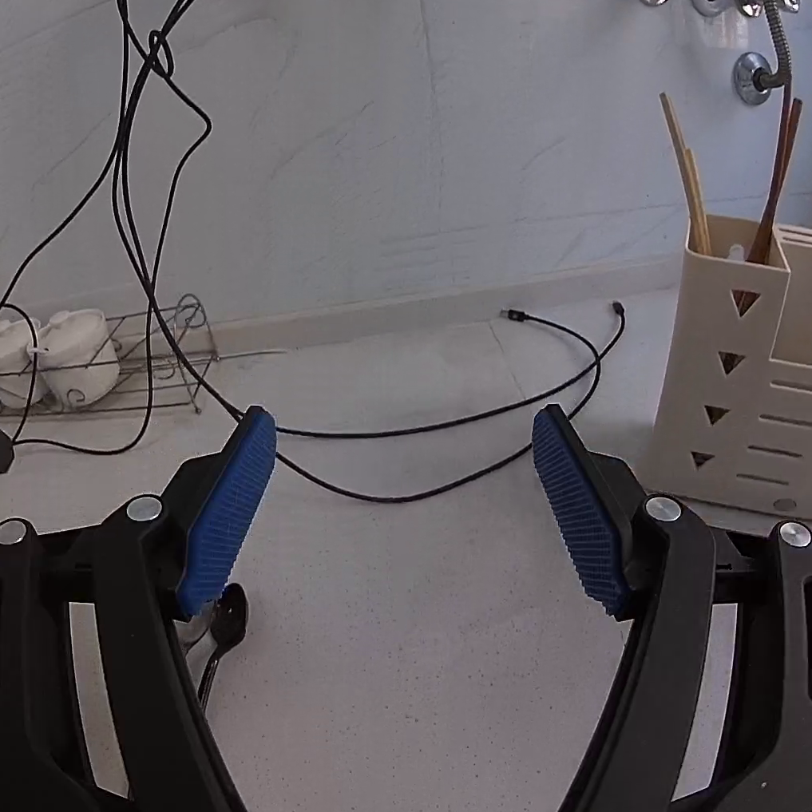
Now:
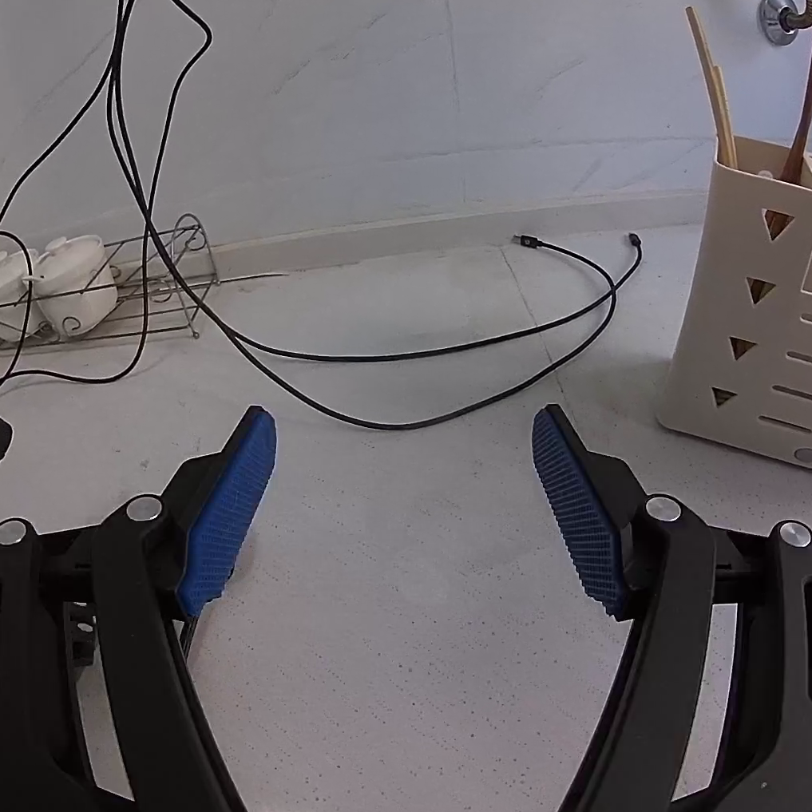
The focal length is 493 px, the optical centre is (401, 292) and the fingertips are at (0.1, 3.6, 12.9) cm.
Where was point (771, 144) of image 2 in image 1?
[742, 220]
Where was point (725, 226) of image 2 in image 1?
[697, 305]
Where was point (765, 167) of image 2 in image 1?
[736, 241]
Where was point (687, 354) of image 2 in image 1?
[667, 417]
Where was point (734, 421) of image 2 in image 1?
[714, 480]
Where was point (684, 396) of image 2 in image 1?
[664, 461]
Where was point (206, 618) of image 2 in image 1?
[221, 675]
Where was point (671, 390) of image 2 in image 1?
[652, 455]
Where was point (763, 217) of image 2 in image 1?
[731, 296]
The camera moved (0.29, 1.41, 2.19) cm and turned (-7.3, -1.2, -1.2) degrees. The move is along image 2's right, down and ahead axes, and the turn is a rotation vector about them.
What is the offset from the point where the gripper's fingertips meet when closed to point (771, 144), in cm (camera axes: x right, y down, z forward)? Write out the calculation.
Same point in image 1: (742, 220)
Lens distortion: too large to triangulate
Estimated depth ≈ 21.4 cm
Right of the camera ≈ 21.3 cm
Down from the camera ≈ -8.5 cm
Offset = (right, down, depth) - fingertips = (21.3, -8.5, 21.4) - (0.1, 3.6, 12.9) = (21.2, -12.1, 8.5) cm
Between the fingers? no
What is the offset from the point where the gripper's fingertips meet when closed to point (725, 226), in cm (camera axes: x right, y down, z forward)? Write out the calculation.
Same point in image 1: (697, 305)
Lens distortion: too large to triangulate
Estimated depth ≈ 19.2 cm
Right of the camera ≈ 15.1 cm
Down from the camera ≈ -3.1 cm
Offset = (right, down, depth) - fingertips = (15.1, -3.1, 19.2) - (0.1, 3.6, 12.9) = (15.0, -6.7, 6.3) cm
Between the fingers? no
